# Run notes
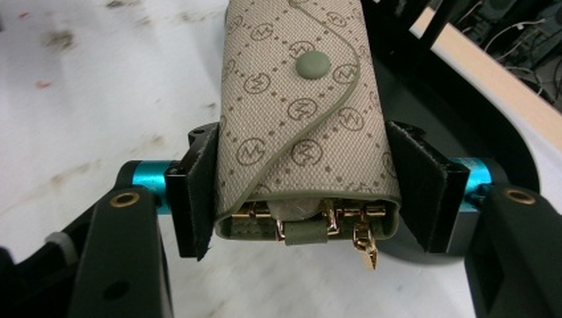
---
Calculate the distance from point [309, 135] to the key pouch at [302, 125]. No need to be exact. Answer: 4 millimeters.
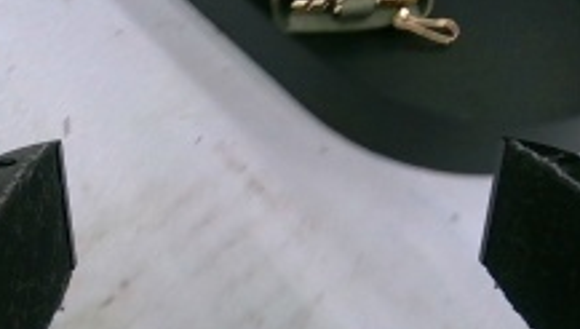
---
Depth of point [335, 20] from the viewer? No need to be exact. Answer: 235 millimeters.
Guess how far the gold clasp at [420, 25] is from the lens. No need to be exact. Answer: 235 millimeters.
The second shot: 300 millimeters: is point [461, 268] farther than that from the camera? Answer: Nope.
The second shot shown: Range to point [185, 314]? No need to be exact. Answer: 172 millimeters.
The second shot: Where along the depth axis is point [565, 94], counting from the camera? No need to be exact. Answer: 221 millimeters.
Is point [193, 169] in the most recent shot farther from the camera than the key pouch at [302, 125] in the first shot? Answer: Yep.
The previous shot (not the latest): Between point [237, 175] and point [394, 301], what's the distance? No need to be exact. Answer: 143 millimeters.
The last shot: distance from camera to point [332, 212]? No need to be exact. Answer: 195 millimeters.
